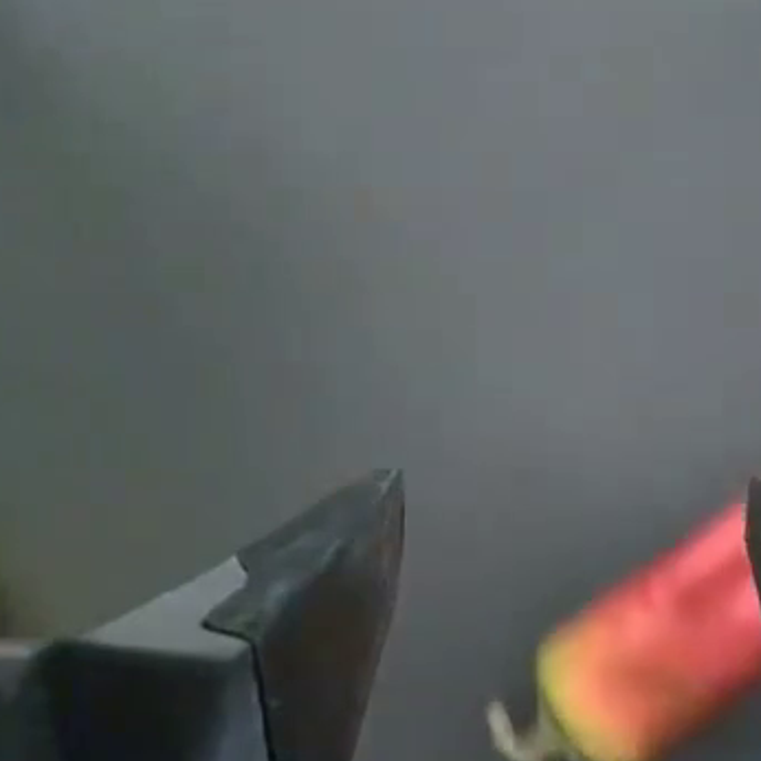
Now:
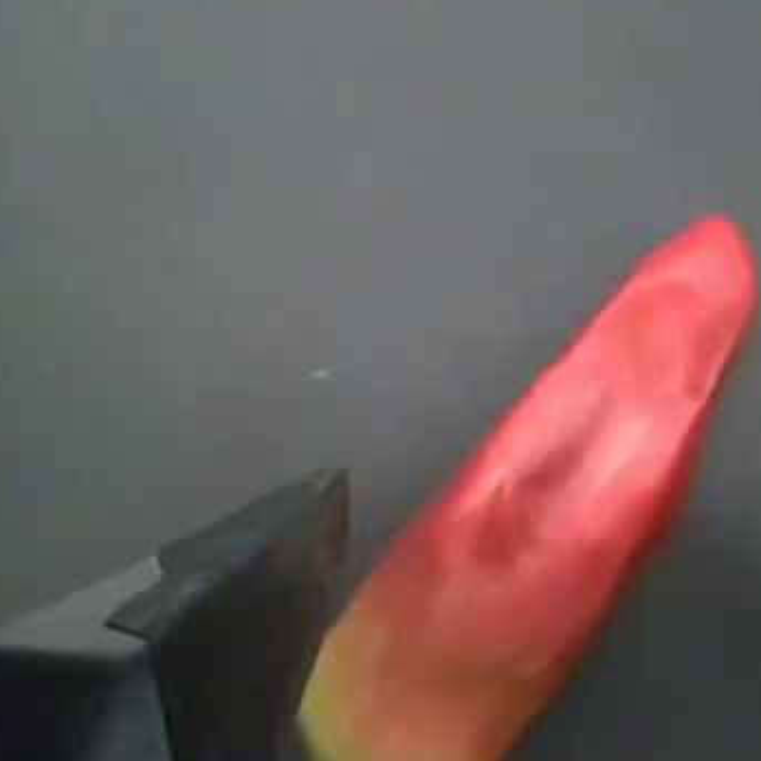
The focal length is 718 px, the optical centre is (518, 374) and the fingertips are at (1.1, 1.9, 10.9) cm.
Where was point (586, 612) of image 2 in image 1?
[734, 662]
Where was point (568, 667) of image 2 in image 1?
[718, 699]
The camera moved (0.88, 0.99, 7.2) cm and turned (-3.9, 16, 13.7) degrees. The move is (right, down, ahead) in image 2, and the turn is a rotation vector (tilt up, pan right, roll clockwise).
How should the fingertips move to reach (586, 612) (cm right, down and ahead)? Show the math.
In image 1: (734, 662)
Lens distortion: small
Without the rotation = (734, 662) rotated by (3.9, -16, -13.7) degrees = (578, 562)
Parallax in y = 562 - 612 = -50 px
Pixels from centre = 562 - 374 = 188 px
Depth = (focal length * move down - pixels from centre * move ahead) / parallax = (718 * 0.99 - 188 * 7.2) / (-50) = (710.82 - 1353.6) / (-50) = -642.78 / (-50) = 12.9 cm
Right of the camera = (x - centre x) * depth / focal length = (586 - 518) * 12.9 / 718 = 1.2 cm
Down from the camera = (y - centre y) * depth / focal length = (612 - 374) * 12.9 / 718 = 4.3 cm
From the fingertips = (right, down, depth) - fingertips = (1.2, 4.3, 12.9) - (1.1, 1.9, 10.9) = (0.1, 2.4, 2.0) cm
Between the fingers? no
